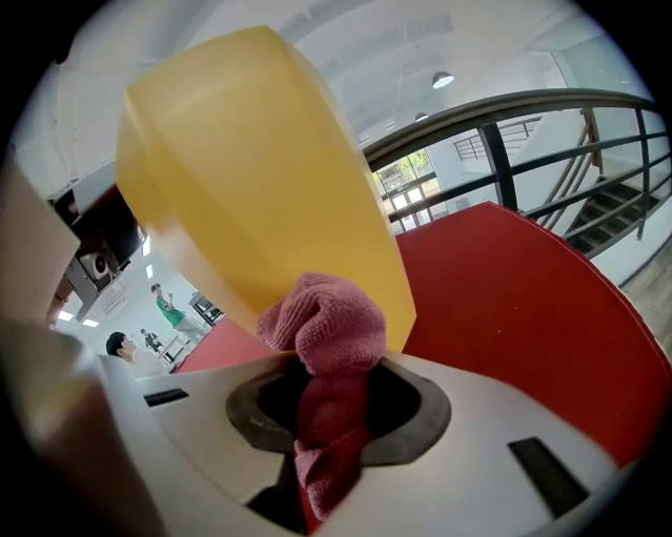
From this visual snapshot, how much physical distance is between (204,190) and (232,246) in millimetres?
31

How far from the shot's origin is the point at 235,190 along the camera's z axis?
0.07 metres

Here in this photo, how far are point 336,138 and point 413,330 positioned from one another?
0.685 ft

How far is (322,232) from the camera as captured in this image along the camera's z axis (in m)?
0.10

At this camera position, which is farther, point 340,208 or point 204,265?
point 340,208

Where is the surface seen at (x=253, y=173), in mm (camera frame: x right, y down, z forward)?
(-45, -51, 73)

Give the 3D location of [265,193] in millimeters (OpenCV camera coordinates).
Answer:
(-39, -41, 79)

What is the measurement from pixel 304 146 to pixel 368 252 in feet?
0.28

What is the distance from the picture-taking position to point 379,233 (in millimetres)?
125

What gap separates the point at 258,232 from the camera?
0.261ft

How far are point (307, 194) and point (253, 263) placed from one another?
0.05m

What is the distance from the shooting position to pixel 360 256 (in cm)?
11.1

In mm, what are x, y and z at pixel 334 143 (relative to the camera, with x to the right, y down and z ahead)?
(-1, -91, 98)

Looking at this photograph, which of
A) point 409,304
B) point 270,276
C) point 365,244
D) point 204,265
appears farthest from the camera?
point 409,304

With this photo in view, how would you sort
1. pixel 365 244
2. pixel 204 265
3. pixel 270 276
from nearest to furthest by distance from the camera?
pixel 204 265
pixel 270 276
pixel 365 244

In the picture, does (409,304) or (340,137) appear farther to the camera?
(409,304)

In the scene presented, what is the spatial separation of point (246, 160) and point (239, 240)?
4.4 cm

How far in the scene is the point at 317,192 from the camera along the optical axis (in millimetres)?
97

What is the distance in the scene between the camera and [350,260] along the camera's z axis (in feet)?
0.35

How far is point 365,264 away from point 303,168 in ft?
0.25

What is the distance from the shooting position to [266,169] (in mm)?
77

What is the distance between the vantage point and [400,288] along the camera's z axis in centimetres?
14.6

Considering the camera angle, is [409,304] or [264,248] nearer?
[264,248]
